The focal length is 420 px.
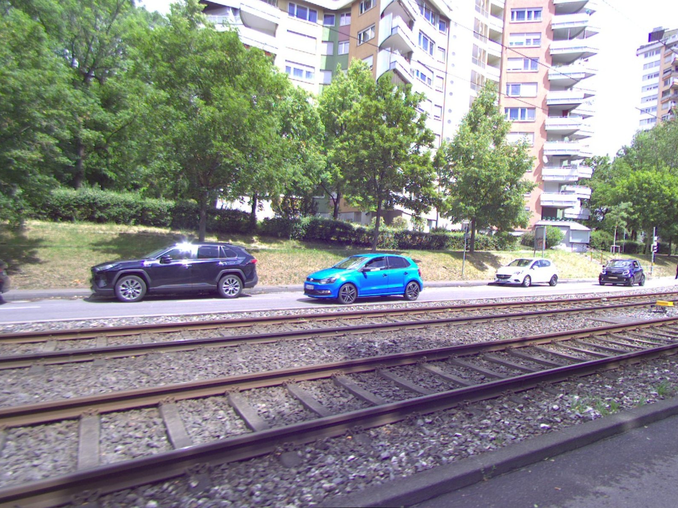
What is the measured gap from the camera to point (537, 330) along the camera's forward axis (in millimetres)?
7475

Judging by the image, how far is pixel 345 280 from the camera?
12267 millimetres

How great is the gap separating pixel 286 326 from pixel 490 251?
23.4m

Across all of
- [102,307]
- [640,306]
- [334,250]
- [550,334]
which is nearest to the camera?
[550,334]

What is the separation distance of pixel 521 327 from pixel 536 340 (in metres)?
1.13

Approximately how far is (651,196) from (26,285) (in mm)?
48623

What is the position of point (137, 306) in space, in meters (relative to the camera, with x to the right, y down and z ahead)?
(-4.61, 1.17, 9.90)

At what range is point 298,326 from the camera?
7.31m

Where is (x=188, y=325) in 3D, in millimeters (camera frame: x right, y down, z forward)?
(-2760, 1265, 7873)

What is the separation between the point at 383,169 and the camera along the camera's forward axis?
20.6 m

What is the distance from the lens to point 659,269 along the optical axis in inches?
1457

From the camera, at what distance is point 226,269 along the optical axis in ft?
43.4

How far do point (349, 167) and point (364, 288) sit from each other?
45.4 feet

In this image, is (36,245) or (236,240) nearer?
(36,245)

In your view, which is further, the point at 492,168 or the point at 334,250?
the point at 492,168

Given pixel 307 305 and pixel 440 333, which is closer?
pixel 440 333

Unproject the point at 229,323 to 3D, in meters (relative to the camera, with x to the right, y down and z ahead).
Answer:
(-2.11, 1.30, 8.23)

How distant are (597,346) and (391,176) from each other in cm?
1510

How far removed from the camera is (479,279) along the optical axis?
2170 centimetres

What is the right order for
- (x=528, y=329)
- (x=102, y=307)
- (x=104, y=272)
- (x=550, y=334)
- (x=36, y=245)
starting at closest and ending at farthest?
(x=550, y=334)
(x=528, y=329)
(x=102, y=307)
(x=104, y=272)
(x=36, y=245)

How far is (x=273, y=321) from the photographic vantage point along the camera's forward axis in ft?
28.3

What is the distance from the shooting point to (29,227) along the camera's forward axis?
19.5 meters

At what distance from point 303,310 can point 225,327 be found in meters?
2.26
